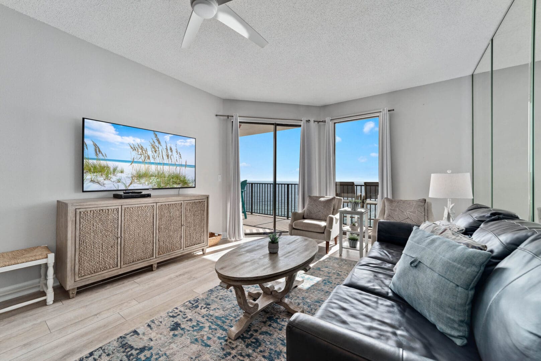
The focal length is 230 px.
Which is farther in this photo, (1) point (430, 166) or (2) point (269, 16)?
(1) point (430, 166)

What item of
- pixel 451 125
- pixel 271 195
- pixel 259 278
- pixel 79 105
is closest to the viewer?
pixel 259 278

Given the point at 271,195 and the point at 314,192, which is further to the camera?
the point at 271,195

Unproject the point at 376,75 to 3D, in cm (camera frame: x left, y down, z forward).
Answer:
(-160, -157, 339)

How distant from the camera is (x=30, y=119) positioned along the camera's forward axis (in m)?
2.24

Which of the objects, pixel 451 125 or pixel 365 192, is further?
pixel 365 192

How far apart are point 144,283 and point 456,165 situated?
15.1ft

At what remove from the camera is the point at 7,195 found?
212 cm

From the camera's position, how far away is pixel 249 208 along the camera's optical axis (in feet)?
21.4

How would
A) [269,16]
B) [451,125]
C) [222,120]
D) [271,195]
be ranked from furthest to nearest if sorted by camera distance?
[271,195] > [222,120] > [451,125] > [269,16]

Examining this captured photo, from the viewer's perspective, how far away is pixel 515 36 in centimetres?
199

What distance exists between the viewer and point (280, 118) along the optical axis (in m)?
4.70

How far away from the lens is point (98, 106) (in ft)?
8.92

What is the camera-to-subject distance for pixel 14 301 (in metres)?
2.11

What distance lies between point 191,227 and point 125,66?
2329 millimetres

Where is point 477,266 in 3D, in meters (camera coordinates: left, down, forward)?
(-0.90, 0.37, 0.98)

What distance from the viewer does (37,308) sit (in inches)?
79.5

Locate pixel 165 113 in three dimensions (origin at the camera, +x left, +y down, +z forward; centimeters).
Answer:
(160, -102, 346)

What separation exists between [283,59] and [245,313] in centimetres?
289

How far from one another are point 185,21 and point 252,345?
290 cm

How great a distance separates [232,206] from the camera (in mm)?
4320

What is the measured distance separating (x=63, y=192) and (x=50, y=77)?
1210 mm

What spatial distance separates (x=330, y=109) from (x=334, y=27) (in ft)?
8.35
